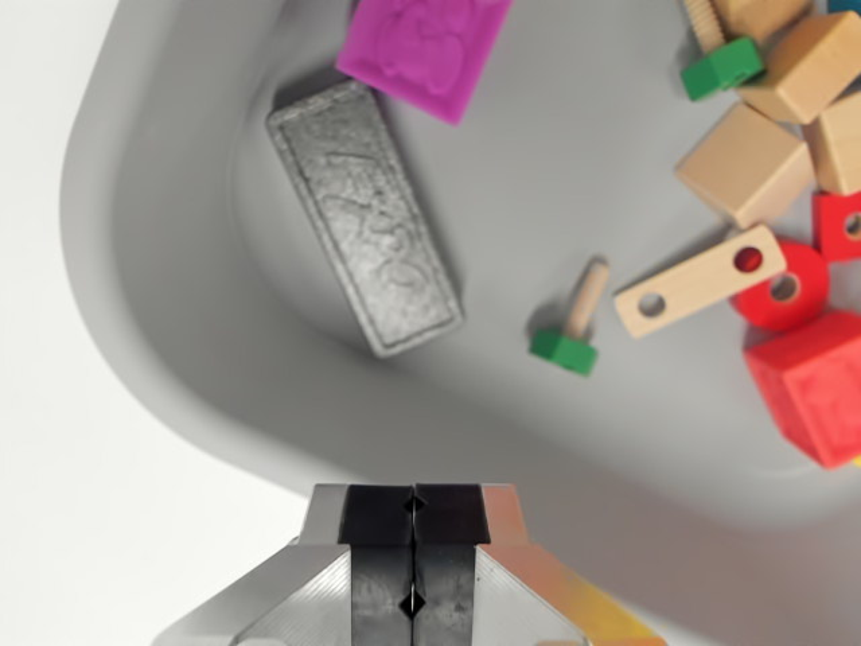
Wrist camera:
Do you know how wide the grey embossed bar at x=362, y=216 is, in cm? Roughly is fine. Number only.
5
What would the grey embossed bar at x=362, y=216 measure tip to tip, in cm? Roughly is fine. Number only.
13
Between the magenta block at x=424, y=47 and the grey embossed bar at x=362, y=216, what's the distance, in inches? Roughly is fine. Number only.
3
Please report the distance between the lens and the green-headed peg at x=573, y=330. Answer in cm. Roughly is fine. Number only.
35
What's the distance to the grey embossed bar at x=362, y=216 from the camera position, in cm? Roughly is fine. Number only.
32
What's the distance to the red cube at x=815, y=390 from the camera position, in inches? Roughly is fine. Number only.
13
